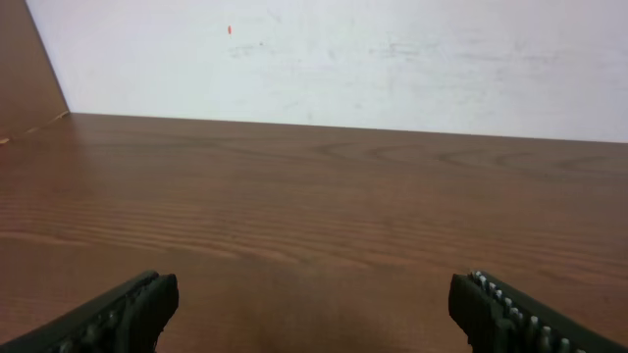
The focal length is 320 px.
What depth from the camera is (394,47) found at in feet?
1.760

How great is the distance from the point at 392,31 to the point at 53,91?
63.8cm

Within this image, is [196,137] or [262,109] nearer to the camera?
[196,137]

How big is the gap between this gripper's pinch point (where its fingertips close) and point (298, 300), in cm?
20.2

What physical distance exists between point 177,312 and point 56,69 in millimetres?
595

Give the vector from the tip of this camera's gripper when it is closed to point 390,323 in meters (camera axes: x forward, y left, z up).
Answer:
(0.171, -0.063, -0.089)

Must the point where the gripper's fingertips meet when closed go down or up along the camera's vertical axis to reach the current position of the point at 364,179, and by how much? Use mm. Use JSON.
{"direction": "up", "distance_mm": 29}

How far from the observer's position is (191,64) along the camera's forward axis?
0.577 meters

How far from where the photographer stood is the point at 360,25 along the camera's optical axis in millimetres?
523

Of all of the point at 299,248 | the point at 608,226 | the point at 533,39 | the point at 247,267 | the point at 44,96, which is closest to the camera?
the point at 247,267

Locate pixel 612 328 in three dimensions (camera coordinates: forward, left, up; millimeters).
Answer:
(267, -250, -129)

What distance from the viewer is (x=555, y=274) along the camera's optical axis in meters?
0.316

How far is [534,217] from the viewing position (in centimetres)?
39.4

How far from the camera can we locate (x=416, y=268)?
31.8 centimetres

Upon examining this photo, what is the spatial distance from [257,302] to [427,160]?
13.91 inches

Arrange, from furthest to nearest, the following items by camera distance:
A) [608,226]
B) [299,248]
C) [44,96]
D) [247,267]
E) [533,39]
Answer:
1. [44,96]
2. [533,39]
3. [608,226]
4. [299,248]
5. [247,267]

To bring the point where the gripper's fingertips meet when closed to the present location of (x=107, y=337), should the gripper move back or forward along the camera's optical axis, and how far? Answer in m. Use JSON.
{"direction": "back", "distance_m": 0.031}

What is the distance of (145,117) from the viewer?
631 mm

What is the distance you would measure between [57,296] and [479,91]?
644 mm

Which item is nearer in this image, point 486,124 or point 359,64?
point 359,64

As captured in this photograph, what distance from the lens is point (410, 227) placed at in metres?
0.369

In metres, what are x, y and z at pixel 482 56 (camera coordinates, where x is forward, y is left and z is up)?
(0.534, -0.280, 0.203)

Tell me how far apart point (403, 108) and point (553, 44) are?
25.5cm

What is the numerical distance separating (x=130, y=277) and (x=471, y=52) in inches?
22.84

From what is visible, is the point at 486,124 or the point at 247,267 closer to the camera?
the point at 247,267

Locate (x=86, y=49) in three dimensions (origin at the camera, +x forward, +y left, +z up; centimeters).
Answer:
(57.7, 42.0, 23.3)

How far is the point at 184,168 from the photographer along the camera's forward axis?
46.9 cm
